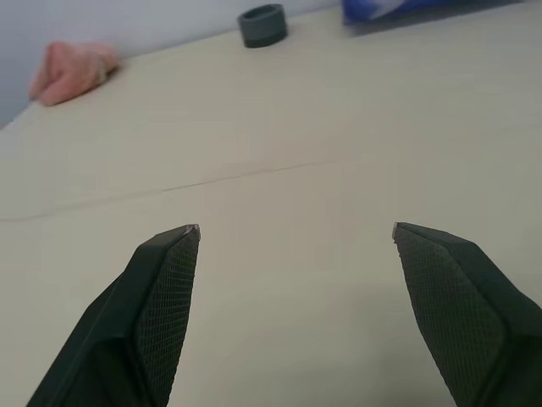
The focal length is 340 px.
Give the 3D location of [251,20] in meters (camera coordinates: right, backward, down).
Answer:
(-0.024, -0.419, -0.232)

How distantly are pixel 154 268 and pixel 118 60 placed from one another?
0.591m

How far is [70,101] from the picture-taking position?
462mm

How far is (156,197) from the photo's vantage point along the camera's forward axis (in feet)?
0.779

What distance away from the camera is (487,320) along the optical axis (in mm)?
61

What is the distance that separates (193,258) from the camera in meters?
0.098

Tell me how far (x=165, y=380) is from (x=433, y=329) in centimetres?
6.2

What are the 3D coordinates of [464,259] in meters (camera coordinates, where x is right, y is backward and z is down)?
(0.041, -0.071, 0.012)

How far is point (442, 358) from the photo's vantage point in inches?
2.95

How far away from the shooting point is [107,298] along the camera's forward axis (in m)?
0.067

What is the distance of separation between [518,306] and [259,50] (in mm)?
429

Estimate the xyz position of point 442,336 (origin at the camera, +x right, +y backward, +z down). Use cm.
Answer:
(3.9, -7.5, 3.0)

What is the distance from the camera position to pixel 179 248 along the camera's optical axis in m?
0.083

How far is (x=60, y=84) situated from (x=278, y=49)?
306mm

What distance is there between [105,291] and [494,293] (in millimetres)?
77

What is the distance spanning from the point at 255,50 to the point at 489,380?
0.440 meters

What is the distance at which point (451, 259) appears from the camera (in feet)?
0.234

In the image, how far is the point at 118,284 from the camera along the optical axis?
67mm
